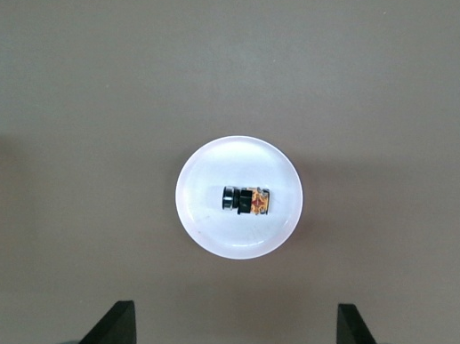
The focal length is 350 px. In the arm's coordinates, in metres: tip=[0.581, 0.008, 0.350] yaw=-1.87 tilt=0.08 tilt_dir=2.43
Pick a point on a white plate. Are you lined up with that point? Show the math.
White plate: at (237, 161)
Going straight down, the gripper lands at: (259, 183)
Gap right in the picture ≈ -0.032 m
Gap up in the picture ≈ 0.033 m
Picture right, in the arm's axes = (cos(yaw), sin(yaw)) = (cos(-1.87), sin(-1.87)) = (-0.295, -0.956)
Picture up, in the arm's axes = (-sin(yaw), cos(yaw)) = (0.956, -0.295)
Move = gap right · picture right + gap up · picture up = -0.032 · (-0.295, -0.956) + 0.033 · (0.956, -0.295) = (0.041, 0.021) m
New position = tip + move = (0.581, 0.008) + (0.041, 0.021) = (0.622, 0.029) m
Length of the move = √(0.041² + 0.021²) = 0.046 m
Lined up (within 0.02 m)? 0.046 ≥ 0.02, so no
